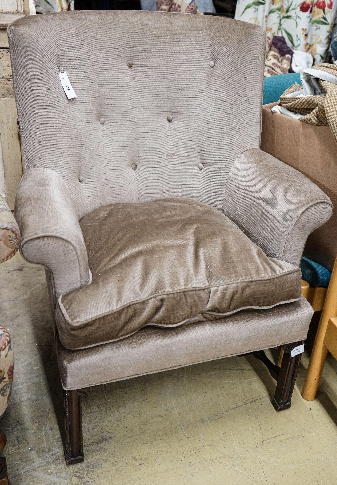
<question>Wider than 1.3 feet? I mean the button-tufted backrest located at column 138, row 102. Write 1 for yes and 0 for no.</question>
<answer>1</answer>
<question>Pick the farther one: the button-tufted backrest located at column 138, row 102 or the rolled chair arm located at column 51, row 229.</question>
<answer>the button-tufted backrest</answer>
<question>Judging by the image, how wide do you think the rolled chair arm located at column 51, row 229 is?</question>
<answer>~0.4 feet</answer>
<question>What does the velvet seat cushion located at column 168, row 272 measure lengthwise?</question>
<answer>~1.9 feet</answer>
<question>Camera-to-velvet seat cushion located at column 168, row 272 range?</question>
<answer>~5.0 feet</answer>
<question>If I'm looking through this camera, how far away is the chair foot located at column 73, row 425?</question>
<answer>~5.0 feet</answer>
